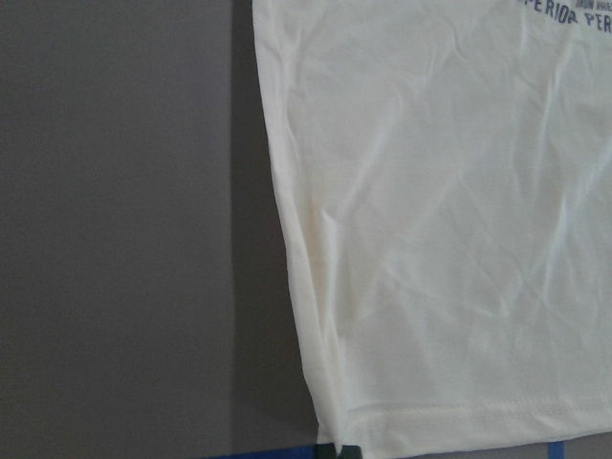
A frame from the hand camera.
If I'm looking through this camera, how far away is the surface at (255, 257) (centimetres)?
20.3 cm

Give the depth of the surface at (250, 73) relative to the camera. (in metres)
0.209 m

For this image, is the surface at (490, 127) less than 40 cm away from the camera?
Yep

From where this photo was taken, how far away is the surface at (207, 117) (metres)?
0.203 m

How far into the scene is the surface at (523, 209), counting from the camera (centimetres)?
24.1 cm

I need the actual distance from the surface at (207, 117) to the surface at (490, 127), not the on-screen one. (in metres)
0.148 m

